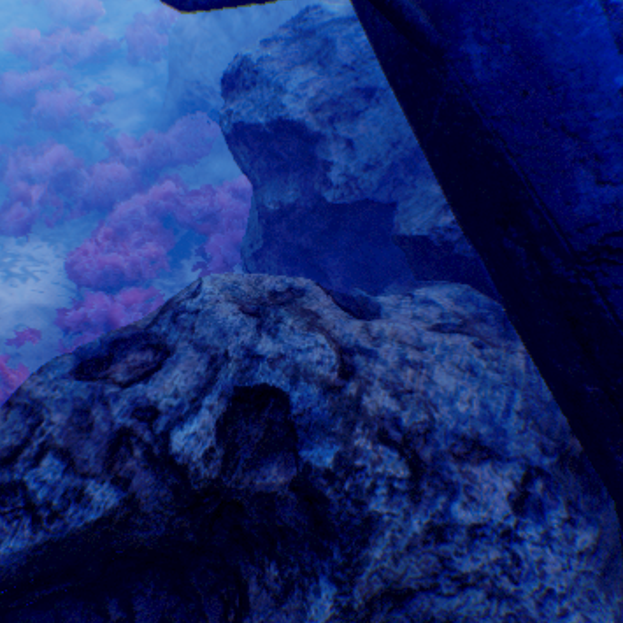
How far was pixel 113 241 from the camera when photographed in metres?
9.11

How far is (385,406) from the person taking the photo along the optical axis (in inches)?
107

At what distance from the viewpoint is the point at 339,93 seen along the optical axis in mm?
5452

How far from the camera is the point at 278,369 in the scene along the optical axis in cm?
258

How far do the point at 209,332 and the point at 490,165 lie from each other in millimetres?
1574

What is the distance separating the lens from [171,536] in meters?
2.48

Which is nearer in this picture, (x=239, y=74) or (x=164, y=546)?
(x=164, y=546)

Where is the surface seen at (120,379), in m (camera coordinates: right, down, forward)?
(-0.92, 0.33, 2.60)

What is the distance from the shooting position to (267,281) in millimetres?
3433

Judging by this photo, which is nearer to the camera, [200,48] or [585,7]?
[585,7]

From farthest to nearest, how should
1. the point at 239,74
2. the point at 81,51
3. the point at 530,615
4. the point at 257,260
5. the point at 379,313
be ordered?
the point at 81,51 > the point at 257,260 > the point at 239,74 > the point at 379,313 > the point at 530,615

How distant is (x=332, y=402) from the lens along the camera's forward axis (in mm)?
2600

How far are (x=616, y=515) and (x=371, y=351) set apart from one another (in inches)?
54.7

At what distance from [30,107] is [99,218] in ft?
13.5

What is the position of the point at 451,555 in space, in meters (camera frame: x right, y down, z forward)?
(0.59, 1.06, 2.54)

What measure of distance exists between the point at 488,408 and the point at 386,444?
27.1 inches

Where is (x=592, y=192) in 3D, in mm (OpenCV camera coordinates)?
(1179, -511, 2512)

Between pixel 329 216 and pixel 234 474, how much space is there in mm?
3703

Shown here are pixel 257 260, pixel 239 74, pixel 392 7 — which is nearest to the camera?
pixel 392 7

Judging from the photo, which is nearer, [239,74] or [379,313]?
[379,313]

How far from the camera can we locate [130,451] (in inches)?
91.6

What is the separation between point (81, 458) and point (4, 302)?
21.8ft

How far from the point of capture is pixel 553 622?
2630 millimetres
